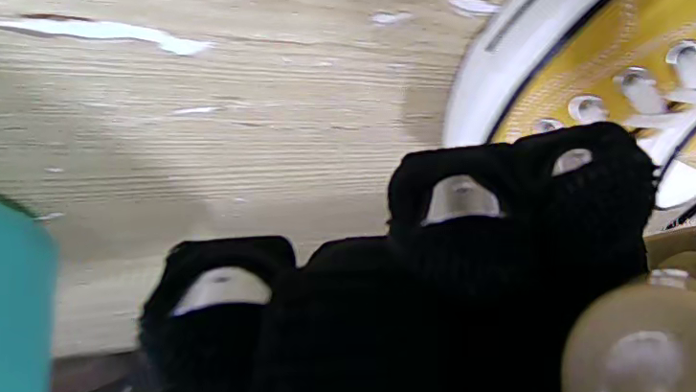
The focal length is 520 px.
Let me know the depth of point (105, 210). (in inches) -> 10.8 inches
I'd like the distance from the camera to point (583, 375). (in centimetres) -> 7.2 centimetres
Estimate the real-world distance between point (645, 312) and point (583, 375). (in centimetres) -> 1.3 centimetres
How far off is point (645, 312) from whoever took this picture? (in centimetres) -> 7.2 centimetres
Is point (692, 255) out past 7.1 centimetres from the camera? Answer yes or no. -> yes
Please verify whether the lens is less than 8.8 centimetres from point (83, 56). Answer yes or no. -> no
